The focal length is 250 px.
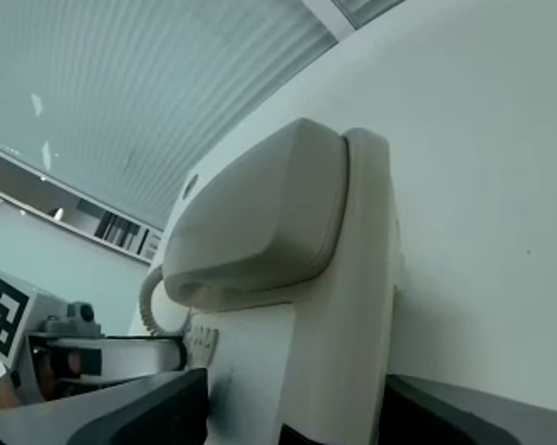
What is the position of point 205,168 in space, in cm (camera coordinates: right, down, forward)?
(-15.6, -11.6, 53.3)

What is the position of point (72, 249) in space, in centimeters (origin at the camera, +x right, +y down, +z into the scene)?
(-142.9, 16.0, 148.7)

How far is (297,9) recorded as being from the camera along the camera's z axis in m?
0.333

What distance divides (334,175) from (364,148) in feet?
0.043

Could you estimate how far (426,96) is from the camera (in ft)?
0.559

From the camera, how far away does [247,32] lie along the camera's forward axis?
378mm

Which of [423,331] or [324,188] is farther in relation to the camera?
[423,331]

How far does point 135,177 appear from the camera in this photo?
76.3cm

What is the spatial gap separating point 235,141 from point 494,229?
427mm

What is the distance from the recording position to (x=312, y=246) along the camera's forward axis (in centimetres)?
6.4

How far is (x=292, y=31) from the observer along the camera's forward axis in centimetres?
36.6

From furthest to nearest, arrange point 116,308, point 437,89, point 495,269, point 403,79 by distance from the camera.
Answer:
1. point 116,308
2. point 403,79
3. point 437,89
4. point 495,269

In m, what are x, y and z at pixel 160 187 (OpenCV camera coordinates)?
(-0.387, -0.119, 0.792)

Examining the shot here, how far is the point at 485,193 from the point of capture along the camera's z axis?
0.378 ft

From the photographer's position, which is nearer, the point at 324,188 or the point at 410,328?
the point at 324,188

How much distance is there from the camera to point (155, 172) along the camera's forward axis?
732mm

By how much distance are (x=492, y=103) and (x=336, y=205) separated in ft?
0.502

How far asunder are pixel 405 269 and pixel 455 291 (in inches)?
1.25

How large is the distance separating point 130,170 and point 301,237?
845 mm

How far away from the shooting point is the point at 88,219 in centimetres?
192.6

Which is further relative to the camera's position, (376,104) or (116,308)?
(116,308)

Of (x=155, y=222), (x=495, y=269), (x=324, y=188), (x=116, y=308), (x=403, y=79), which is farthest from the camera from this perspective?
(x=116, y=308)

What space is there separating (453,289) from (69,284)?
2.032m
